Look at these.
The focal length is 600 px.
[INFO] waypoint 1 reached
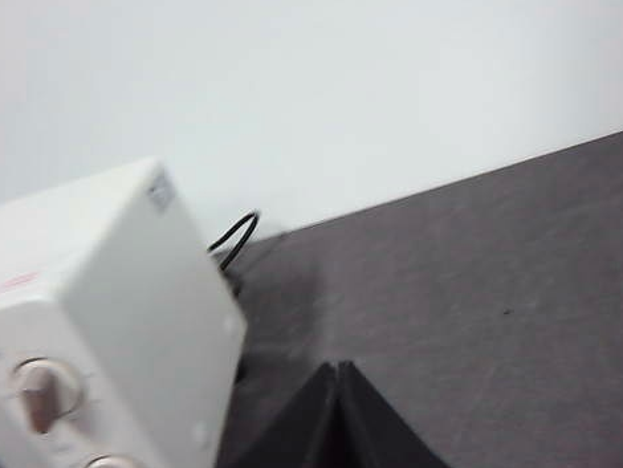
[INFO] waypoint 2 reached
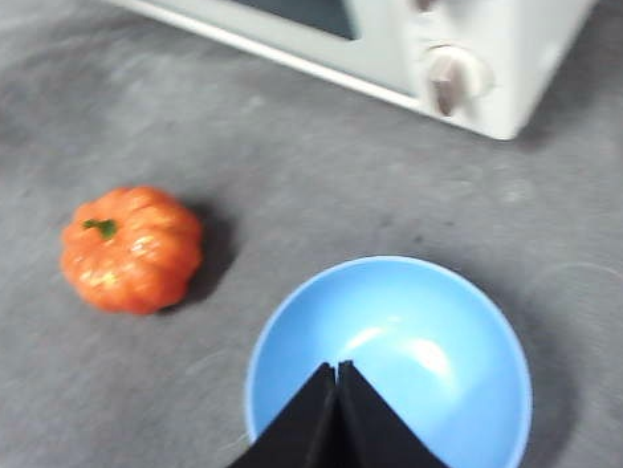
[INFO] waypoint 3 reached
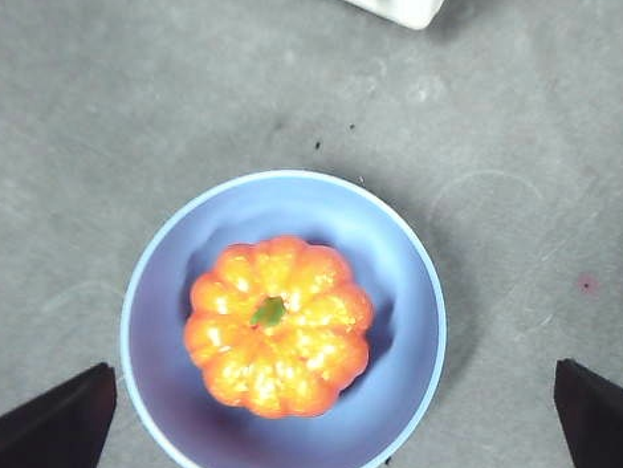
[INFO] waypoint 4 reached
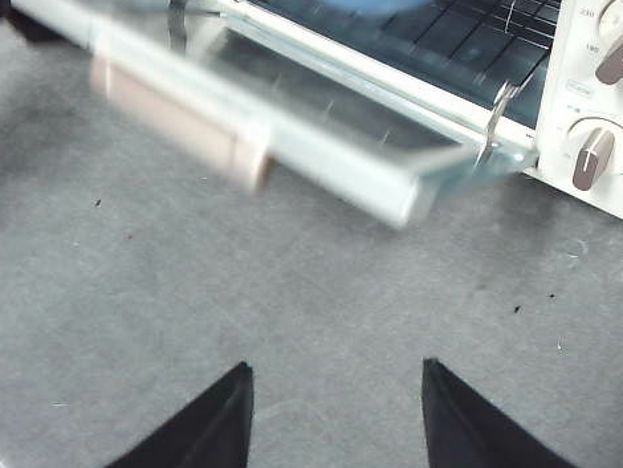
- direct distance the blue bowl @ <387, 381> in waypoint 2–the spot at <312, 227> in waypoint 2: 5 inches.
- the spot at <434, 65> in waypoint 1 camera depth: 26 inches.
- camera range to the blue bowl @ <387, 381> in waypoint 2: 13 inches.
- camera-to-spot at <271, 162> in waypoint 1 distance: 29 inches.
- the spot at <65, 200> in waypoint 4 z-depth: 18 inches.
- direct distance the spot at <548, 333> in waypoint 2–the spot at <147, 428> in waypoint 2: 9 inches.
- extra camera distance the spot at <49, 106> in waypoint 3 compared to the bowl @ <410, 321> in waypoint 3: 3 inches.
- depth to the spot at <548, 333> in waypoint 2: 13 inches.
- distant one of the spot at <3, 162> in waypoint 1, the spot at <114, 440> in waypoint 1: The spot at <3, 162> in waypoint 1.
